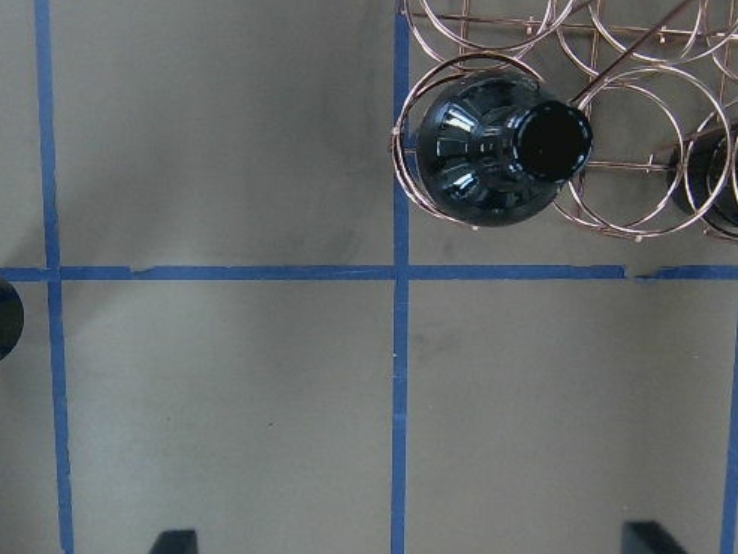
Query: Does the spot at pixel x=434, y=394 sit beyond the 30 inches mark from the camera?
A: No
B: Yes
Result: A
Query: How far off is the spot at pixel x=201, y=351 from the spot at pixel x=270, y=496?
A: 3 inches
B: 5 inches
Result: B
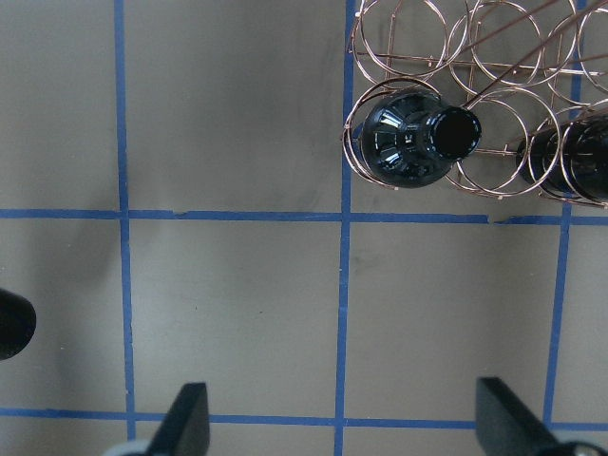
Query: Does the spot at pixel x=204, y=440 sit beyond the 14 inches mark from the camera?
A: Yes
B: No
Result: B
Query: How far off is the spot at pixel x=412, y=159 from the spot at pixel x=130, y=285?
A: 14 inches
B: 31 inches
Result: A
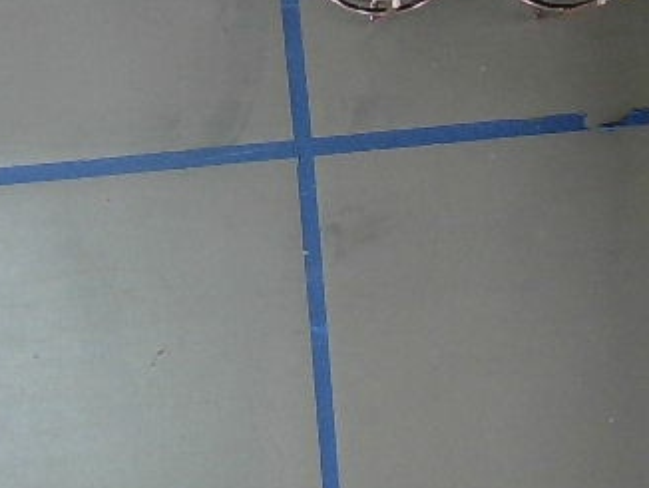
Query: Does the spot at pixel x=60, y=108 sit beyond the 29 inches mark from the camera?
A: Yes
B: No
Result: B
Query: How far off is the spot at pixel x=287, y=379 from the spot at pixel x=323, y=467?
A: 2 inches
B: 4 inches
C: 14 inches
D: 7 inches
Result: A
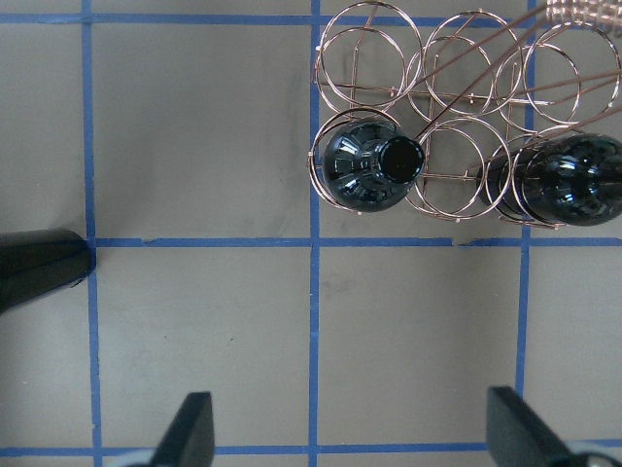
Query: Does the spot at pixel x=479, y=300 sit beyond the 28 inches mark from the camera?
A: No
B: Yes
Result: A
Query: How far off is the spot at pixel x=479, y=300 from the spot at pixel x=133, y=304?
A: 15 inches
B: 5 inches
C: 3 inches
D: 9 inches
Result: A
